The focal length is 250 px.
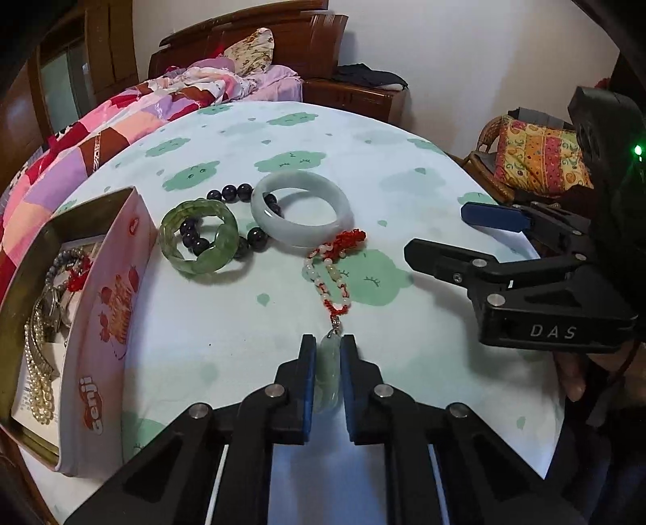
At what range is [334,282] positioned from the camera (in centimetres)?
14.9

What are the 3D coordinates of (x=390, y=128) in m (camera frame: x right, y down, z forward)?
(0.089, -0.206, 0.288)

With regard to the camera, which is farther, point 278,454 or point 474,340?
point 474,340

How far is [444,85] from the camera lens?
104.8cm

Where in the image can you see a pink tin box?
(101, 323)

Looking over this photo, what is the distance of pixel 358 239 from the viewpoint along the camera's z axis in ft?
0.530

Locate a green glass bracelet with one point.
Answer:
[198,242]

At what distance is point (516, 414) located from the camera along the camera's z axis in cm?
9.7

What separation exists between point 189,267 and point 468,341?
174mm

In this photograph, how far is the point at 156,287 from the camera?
0.460ft

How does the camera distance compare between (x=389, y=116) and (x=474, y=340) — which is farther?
(x=389, y=116)

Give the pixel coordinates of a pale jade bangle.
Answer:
(300, 208)

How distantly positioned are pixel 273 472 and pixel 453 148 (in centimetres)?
183.5

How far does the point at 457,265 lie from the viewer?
0.107 metres

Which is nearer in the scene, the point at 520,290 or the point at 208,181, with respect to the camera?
the point at 520,290

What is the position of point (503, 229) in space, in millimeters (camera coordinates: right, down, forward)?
(137, -38, 153)

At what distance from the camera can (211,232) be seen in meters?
0.170

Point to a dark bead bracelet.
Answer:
[238,218]

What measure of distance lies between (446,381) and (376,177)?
7.12 inches

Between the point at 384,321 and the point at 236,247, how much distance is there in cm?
9.7

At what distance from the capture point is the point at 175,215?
156mm
